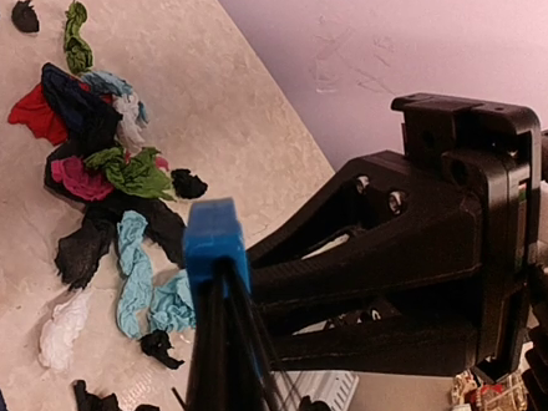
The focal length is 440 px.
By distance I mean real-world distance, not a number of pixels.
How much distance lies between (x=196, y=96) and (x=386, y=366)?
43.5 cm

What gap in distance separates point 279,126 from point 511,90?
1.219ft

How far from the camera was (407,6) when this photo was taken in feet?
2.024

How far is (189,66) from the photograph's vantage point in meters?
0.518

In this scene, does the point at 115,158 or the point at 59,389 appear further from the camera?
the point at 115,158

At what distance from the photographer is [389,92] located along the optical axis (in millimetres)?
690

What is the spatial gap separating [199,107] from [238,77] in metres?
0.123

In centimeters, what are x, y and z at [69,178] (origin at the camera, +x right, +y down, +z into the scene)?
(-15.5, -2.0, 30.9)

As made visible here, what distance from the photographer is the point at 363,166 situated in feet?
0.504

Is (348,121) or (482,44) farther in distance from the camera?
(348,121)

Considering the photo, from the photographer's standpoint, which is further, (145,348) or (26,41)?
(26,41)

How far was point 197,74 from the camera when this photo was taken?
0.524 m

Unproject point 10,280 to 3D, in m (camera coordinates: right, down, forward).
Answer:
(-0.174, 0.051, 0.254)

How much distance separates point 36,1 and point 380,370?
43.7 cm

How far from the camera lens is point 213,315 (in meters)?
0.088

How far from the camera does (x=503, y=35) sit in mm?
576

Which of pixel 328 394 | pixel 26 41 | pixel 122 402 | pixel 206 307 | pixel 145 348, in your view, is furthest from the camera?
pixel 328 394

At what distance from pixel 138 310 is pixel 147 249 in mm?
57

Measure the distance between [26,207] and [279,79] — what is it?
554 millimetres

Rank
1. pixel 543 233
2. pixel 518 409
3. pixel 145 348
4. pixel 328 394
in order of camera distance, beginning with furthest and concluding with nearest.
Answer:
1. pixel 518 409
2. pixel 328 394
3. pixel 145 348
4. pixel 543 233

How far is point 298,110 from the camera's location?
0.765 meters

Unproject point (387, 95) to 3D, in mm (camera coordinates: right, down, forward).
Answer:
(189, -179, 693)

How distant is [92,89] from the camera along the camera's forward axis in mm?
362
